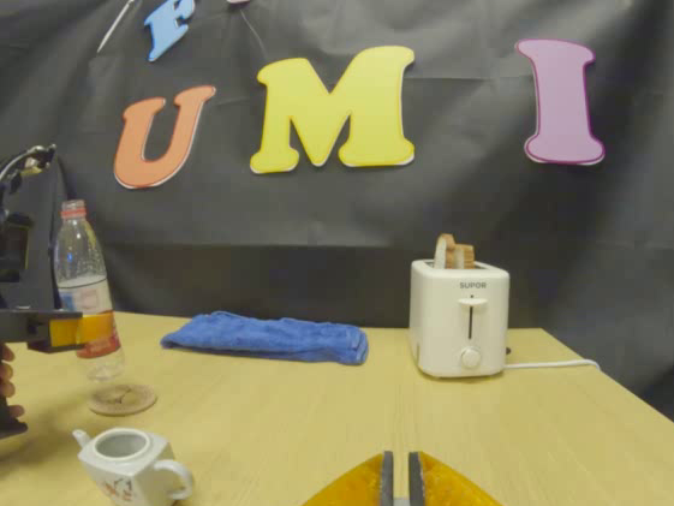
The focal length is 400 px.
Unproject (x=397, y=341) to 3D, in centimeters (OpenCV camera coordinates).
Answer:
(11.0, 18.8, 68.5)

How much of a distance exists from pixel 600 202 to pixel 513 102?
270mm

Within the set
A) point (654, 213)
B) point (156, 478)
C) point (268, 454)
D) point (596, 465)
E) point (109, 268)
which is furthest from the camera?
point (109, 268)

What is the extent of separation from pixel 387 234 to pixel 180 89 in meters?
0.738

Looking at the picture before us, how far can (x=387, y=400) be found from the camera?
0.434 metres

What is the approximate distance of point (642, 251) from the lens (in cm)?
54.5

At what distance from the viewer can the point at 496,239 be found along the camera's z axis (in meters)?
0.671

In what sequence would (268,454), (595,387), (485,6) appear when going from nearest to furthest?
(268,454) → (595,387) → (485,6)

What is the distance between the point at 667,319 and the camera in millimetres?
513

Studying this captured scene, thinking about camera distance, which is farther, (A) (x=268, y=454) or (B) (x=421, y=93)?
(B) (x=421, y=93)

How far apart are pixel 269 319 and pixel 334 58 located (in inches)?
26.59

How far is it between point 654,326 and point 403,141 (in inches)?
25.57

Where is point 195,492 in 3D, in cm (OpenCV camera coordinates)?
(-12.8, 21.2, 23.9)

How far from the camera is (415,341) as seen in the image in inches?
22.45

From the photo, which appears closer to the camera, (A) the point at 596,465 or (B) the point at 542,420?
(A) the point at 596,465

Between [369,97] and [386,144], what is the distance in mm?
129

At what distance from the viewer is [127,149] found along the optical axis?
0.929m

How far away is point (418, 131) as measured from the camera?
706mm

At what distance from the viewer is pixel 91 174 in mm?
941

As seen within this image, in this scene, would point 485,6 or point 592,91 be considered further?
point 485,6

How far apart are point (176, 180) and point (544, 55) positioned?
873mm

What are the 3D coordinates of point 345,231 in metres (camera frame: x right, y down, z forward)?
(0.016, -0.049, 0.762)

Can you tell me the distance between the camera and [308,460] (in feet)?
0.983
